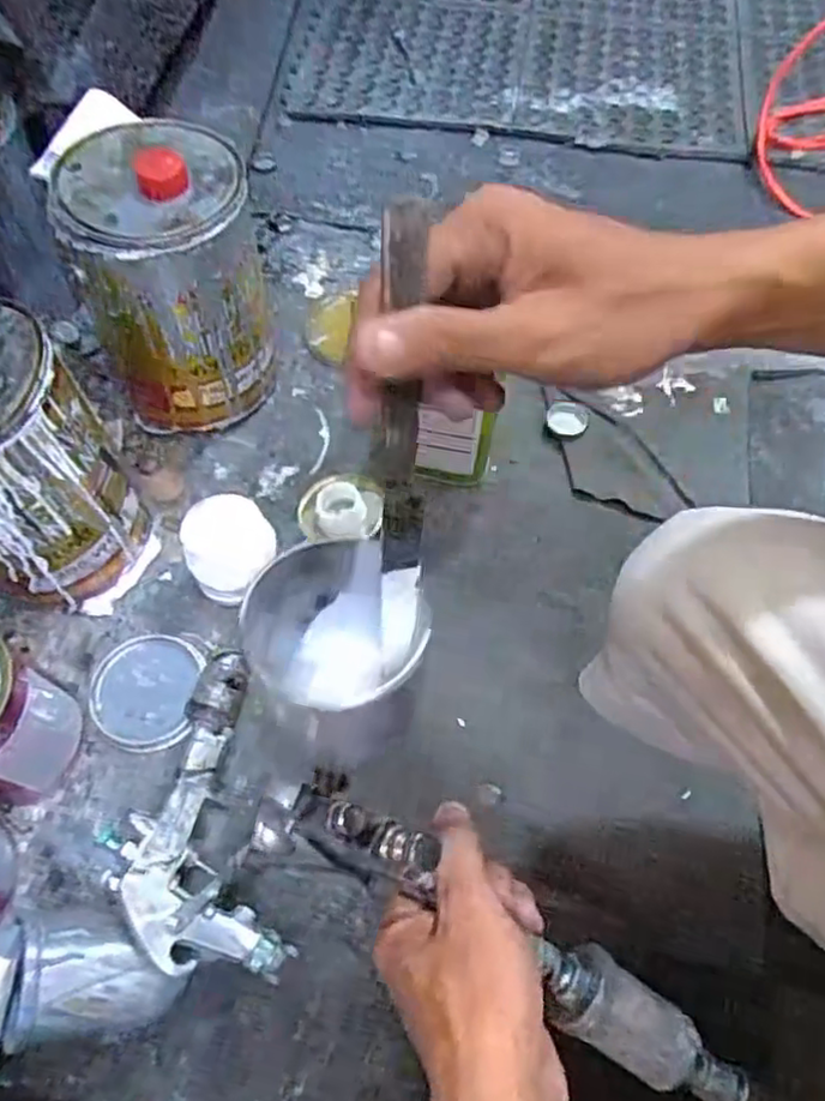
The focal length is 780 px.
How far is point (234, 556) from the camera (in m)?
0.650
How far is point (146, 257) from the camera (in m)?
0.646
